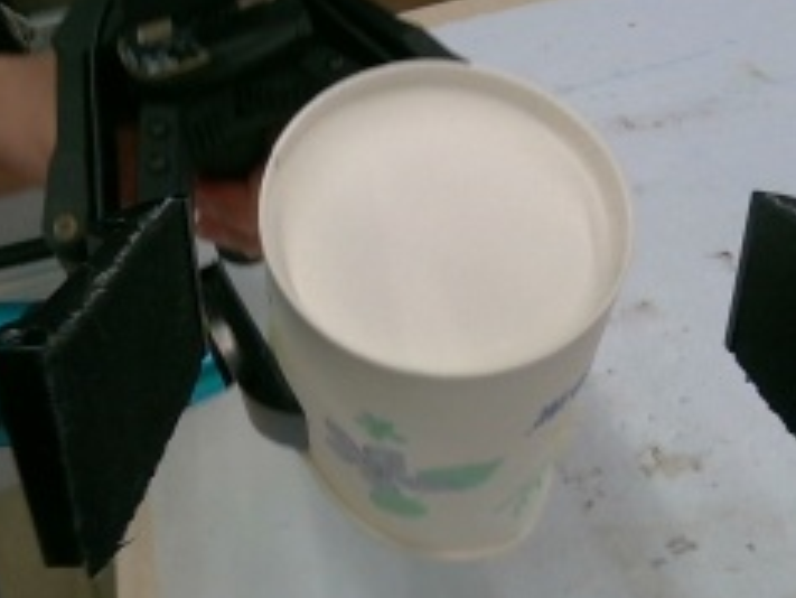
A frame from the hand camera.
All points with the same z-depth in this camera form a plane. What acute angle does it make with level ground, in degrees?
47
